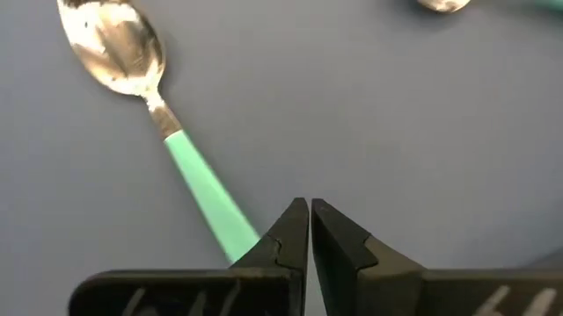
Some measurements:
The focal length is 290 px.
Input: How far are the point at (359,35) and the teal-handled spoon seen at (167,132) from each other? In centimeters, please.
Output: Roughly 11.8 cm
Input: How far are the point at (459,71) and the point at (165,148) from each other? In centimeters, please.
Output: Roughly 17.1 cm
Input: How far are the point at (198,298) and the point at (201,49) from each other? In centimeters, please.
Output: Roughly 14.4 cm
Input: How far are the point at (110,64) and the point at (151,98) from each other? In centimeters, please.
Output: Roughly 2.5 cm
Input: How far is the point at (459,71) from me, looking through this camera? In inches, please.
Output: Roughly 6.5 in
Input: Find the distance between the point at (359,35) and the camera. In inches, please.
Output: Roughly 6.3 in
